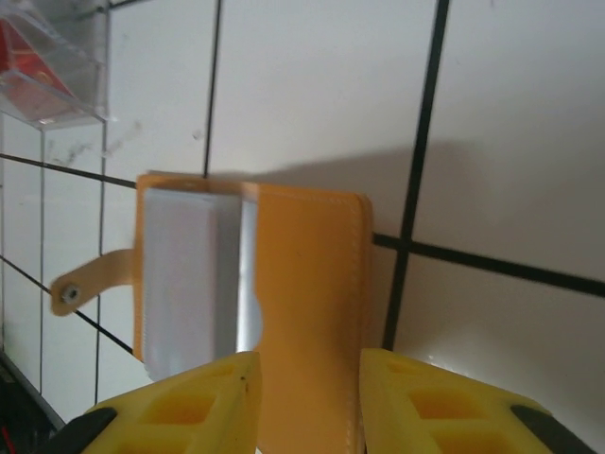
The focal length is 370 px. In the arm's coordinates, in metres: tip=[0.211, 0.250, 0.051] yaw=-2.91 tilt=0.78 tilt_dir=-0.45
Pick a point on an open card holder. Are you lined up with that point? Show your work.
Open card holder: pixel (312, 284)
Where the gripper would land if lowered vertically: (365, 341)
Offset right in the image ≈ -0.017 m
Offset up in the image ≈ 0.017 m
Image right, in the arm's axes = (cos(yaw), sin(yaw)) = (cos(-2.91), sin(-2.91)) = (-0.973, -0.230)
Image up, in the arm's axes = (-sin(yaw), cos(yaw)) = (0.230, -0.973)
Move = offset right * image right + offset up * image up = -0.017 * (-0.973, -0.230) + 0.017 * (0.230, -0.973) = (0.020, -0.013) m
Goal = tip + move = (0.211, 0.250) + (0.020, -0.013) = (0.231, 0.237) m
Length of the move = sqrt(0.020^2 + (-0.013)^2) = 0.024 m
Lined up (within 0.02 m)? 0.024 >= 0.02, so no
